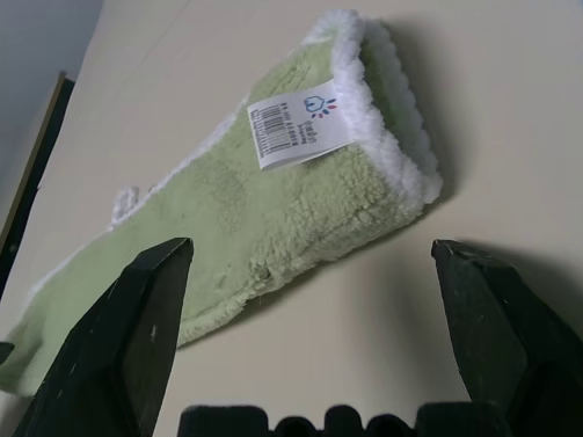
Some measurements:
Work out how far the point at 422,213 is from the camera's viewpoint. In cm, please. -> approximately 15 cm
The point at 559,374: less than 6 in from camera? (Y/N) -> Y
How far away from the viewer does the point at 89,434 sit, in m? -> approximately 0.07 m
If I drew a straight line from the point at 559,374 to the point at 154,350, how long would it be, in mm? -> approximately 72 mm
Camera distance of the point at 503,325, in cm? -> approximately 9 cm
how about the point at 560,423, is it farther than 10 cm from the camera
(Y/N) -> N
